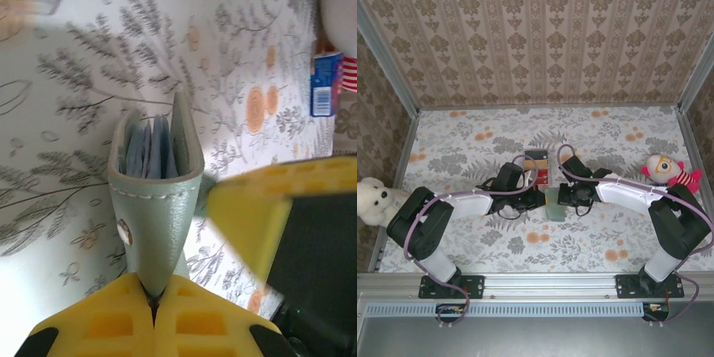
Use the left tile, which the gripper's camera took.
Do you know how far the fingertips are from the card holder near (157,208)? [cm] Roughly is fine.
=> It measures 3 cm.
